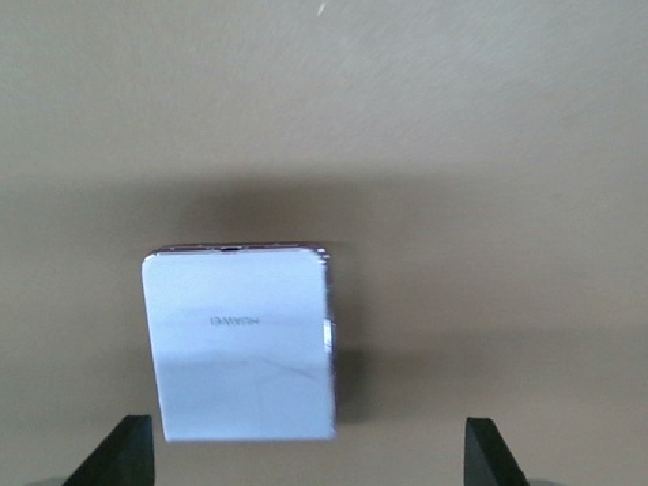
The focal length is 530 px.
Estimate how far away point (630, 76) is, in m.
0.207
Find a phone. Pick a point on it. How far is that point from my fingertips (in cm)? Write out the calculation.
Where the fingertips would meet: pixel (310, 430), depth ≈ 16.4 cm
Phone: pixel (240, 320), depth ≈ 21.2 cm
Ahead = object depth - fingertip depth = 21.2 - 16.4 = 4.8 cm
Right of the fingertips ≈ -3.1 cm
Down from the fingertips ≈ -2.6 cm
Total distance = √(ahead² + right² + down²) = √(4.8² + (-3.1)² + (-2.6)²) = 6.3 cm
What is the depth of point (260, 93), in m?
0.208
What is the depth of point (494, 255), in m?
0.222
